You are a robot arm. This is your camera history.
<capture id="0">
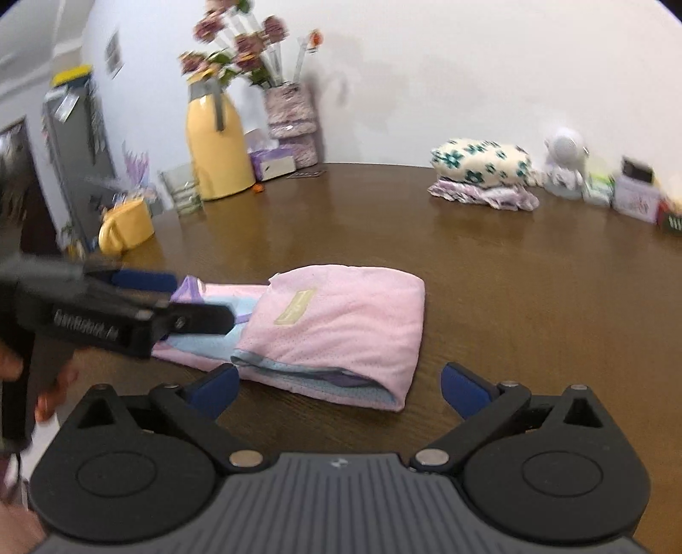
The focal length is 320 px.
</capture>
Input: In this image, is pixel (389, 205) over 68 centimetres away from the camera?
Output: No
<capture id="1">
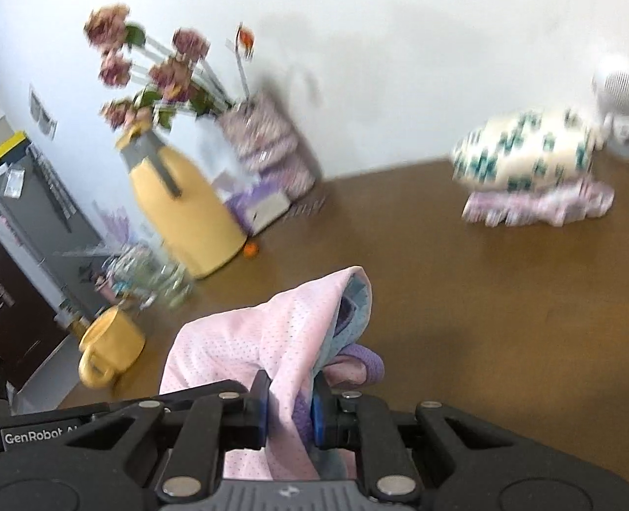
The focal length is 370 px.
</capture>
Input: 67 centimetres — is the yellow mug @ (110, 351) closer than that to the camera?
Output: Yes
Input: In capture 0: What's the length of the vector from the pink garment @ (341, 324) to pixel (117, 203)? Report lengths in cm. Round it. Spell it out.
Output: Two hundred six centimetres
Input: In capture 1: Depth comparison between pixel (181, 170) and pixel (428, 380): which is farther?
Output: Pixel (181, 170)
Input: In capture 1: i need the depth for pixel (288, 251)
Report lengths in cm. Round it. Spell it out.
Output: Fifty-eight centimetres
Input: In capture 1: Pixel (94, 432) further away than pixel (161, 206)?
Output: No
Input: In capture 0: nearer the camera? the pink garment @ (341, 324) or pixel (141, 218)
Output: The pink garment @ (341, 324)
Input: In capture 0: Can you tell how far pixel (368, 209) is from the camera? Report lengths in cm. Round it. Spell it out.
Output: Forty-eight centimetres
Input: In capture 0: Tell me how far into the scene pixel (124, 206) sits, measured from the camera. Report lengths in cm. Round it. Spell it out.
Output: Fifty-one centimetres
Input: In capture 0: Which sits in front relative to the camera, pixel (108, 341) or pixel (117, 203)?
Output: Pixel (108, 341)
